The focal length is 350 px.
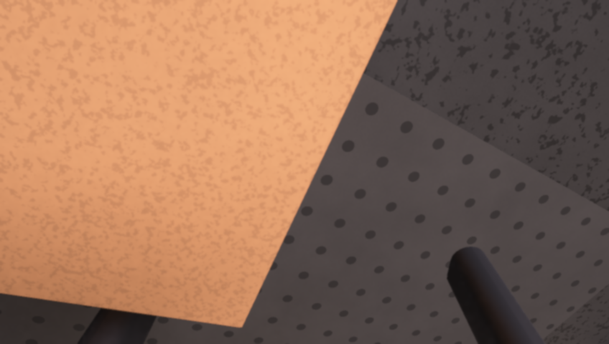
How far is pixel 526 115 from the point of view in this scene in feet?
0.545

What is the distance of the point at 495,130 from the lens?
6.62 inches

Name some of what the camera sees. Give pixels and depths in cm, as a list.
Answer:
- box (166, 143): 5.1 cm

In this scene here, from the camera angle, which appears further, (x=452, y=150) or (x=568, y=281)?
(x=568, y=281)

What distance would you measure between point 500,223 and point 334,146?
0.371 ft

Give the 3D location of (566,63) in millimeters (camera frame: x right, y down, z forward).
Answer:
(118, -49, 156)

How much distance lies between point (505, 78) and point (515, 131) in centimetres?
3.0

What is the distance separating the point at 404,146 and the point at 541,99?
2.67 inches

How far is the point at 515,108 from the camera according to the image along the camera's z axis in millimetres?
164

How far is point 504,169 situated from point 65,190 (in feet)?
0.618

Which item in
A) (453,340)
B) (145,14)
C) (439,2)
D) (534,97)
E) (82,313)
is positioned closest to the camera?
(145,14)

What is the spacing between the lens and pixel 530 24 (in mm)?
145

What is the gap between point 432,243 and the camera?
0.649ft

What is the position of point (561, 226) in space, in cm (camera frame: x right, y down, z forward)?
(15.2, 3.2, 20.6)

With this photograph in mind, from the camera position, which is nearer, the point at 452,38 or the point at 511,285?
the point at 452,38

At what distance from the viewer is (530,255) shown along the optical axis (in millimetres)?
215

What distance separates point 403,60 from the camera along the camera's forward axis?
5.71 inches

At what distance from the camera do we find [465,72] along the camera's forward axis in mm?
151
